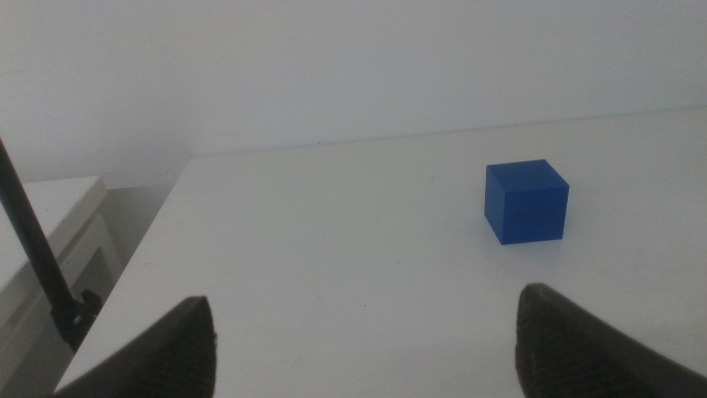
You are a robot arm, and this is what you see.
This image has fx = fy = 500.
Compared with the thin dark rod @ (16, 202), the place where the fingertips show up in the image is lower.
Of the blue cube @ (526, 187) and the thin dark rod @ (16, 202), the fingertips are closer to the blue cube.
